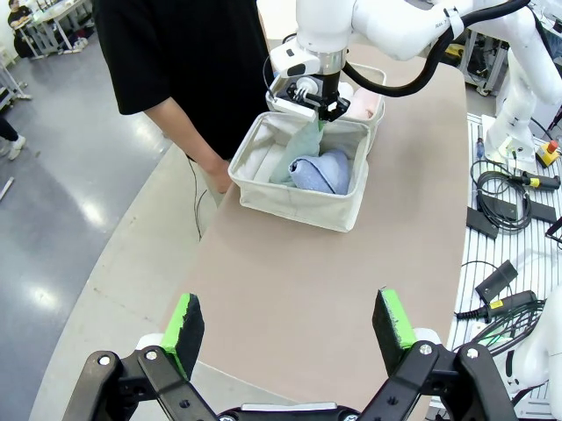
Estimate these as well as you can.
How much farther from the viewer is the point at (450, 344) than the point at (100, 21)?
Answer: roughly 0.205m
What's farther from the viewpoint: the point at (210, 24) or the point at (385, 140)?
Answer: the point at (385, 140)
What's the camera depth reading for the point at (378, 175)?
Answer: roughly 0.776m
Quick one: depth of the point at (34, 54)?
Answer: roughly 3.755m
how far away is the point at (475, 175) from the camera in this shot
Answer: roughly 0.920m
How far does the point at (34, 54) sit from the point at (100, 21)?
Answer: roughly 5.587m
